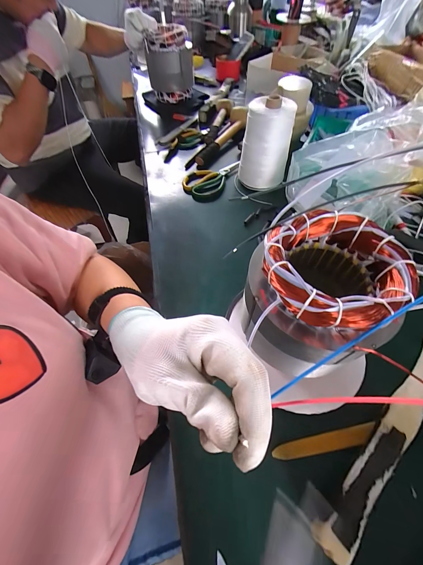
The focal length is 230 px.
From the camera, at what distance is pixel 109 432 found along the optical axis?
0.263 meters

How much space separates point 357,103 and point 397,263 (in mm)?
653

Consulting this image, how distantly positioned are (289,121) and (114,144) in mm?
1053

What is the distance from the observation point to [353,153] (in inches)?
17.36

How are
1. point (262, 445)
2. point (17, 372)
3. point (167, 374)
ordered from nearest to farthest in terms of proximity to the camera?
point (262, 445) → point (167, 374) → point (17, 372)

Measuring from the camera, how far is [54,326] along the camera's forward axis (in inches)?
8.84

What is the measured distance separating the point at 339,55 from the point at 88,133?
0.930 meters

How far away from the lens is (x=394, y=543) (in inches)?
9.69

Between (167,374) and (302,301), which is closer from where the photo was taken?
(167,374)

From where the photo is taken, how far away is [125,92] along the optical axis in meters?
1.565

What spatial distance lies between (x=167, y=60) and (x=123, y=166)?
0.580 metres

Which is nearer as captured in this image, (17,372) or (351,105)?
(17,372)

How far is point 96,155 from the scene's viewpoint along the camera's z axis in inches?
35.08

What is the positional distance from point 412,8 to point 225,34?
800mm

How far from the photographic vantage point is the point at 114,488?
0.887 feet

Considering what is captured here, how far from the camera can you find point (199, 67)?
102.8 centimetres

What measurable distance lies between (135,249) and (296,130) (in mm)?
632

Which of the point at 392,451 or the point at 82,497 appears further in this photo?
the point at 392,451

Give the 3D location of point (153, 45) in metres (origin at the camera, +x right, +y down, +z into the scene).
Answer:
(-0.176, -0.720, 0.713)

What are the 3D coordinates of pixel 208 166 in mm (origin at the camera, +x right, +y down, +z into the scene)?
(-7, -303, 614)

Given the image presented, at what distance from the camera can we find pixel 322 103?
1.980 ft

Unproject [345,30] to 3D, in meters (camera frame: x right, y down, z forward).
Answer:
(0.448, -0.842, 0.784)

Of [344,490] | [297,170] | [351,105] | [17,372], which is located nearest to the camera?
[17,372]
